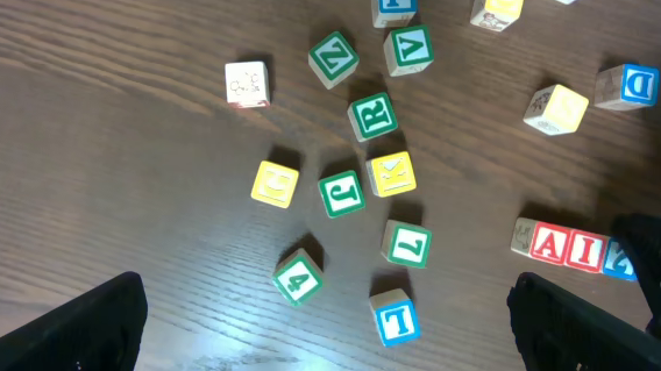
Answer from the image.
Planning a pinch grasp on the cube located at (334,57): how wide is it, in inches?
1.3 inches or so.
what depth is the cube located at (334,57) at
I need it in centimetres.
Maybe 29.3 centimetres.
